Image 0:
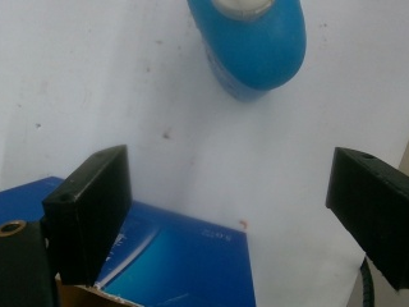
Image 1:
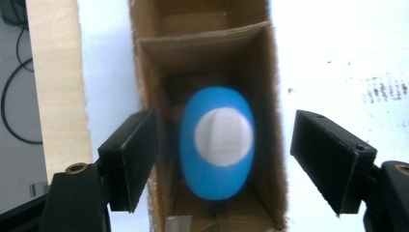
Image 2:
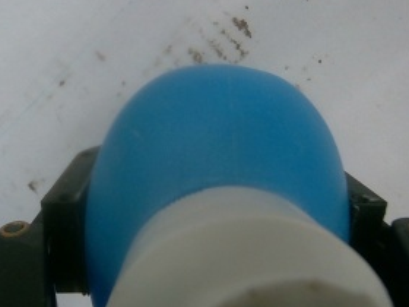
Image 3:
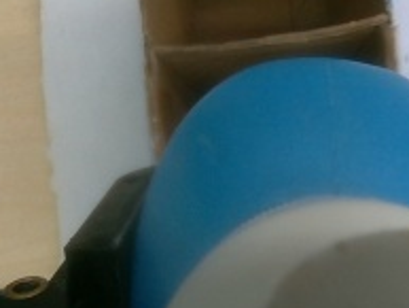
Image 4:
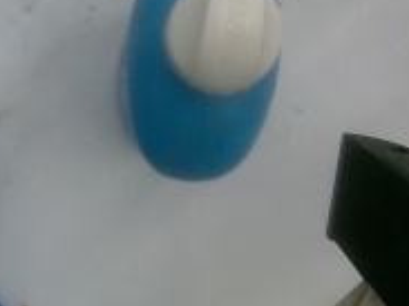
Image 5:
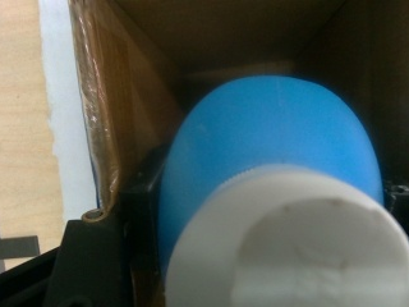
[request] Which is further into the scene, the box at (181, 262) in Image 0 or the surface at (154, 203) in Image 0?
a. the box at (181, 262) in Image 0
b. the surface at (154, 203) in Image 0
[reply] b
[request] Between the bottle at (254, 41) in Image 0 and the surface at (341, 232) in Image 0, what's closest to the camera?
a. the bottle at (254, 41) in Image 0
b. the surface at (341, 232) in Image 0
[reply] a
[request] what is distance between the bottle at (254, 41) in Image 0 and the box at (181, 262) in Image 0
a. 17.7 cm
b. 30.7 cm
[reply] a
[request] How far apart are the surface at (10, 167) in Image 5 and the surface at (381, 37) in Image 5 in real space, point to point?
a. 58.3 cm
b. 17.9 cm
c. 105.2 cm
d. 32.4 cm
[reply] d
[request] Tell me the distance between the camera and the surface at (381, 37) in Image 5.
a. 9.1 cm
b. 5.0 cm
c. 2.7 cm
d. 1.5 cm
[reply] a
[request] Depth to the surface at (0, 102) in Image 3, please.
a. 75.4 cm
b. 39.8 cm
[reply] b
